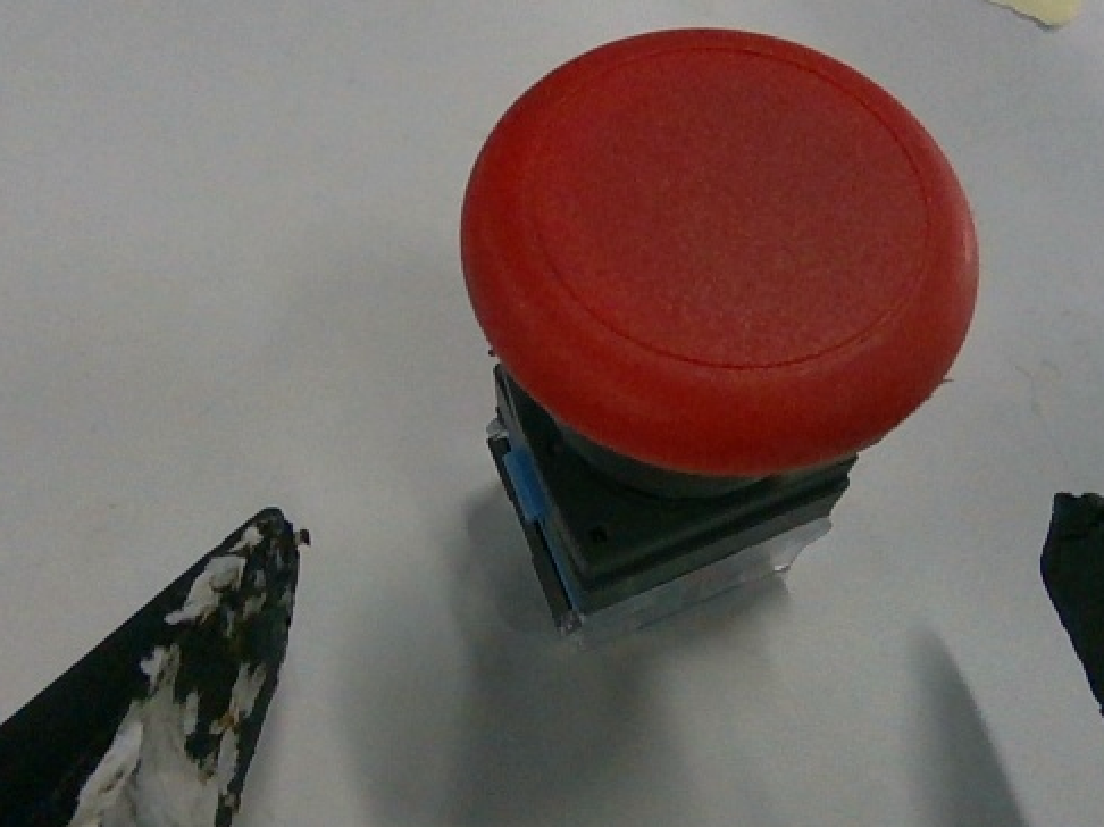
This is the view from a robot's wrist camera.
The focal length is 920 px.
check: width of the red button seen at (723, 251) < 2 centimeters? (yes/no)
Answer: No
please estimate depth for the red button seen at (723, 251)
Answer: 6.7 centimeters
